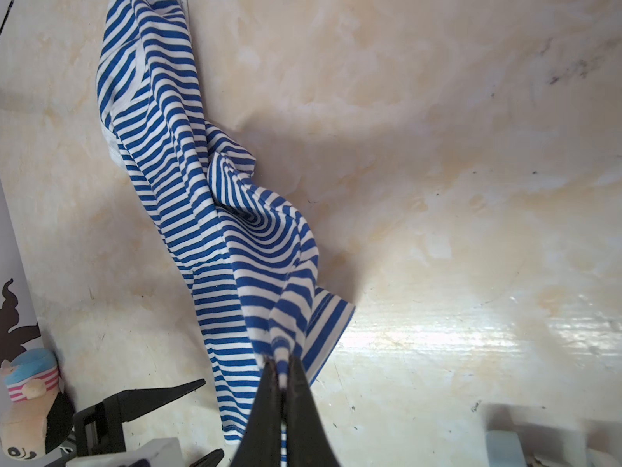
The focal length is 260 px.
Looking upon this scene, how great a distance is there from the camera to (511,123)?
146 millimetres

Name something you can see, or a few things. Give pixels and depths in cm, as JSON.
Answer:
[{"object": "striped cloth", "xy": [202, 202], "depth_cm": 20.3}]

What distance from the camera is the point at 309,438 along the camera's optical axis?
63 millimetres

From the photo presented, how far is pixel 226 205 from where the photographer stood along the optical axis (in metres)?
0.200

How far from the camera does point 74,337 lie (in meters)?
0.441

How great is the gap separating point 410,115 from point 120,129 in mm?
287

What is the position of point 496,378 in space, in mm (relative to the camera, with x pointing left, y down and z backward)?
(-108, 79, -168)

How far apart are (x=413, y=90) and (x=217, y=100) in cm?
16.1

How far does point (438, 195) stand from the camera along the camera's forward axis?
0.165 metres

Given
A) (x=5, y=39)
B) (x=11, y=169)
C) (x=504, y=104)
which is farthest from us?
(x=11, y=169)

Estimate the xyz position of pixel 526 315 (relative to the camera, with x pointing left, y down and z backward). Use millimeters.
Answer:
(-117, 42, -157)

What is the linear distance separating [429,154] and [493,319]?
0.317ft

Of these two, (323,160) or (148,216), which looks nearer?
(323,160)

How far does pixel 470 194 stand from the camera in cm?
15.8

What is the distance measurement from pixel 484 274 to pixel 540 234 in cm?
3.2

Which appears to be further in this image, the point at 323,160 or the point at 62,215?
the point at 62,215

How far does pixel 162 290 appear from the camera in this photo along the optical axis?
0.303 metres

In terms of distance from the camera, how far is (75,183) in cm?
36.4
